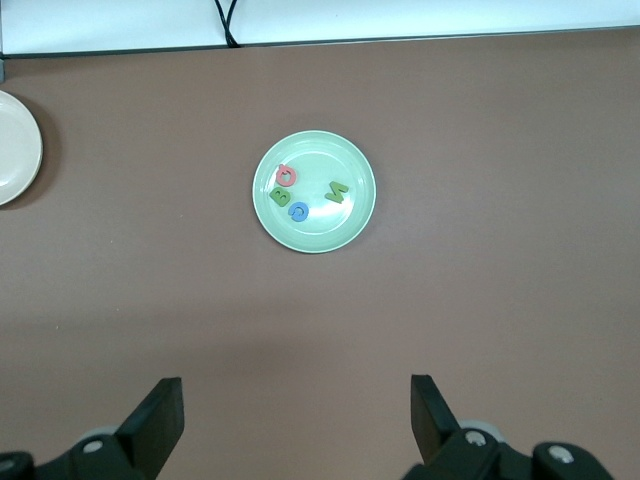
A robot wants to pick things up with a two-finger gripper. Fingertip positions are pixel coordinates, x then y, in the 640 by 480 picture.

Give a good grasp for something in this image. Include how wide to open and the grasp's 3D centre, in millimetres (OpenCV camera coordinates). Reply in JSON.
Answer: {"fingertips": [[325, 192], [379, 188]], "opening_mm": 90, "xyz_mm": [49, -85, 644]}

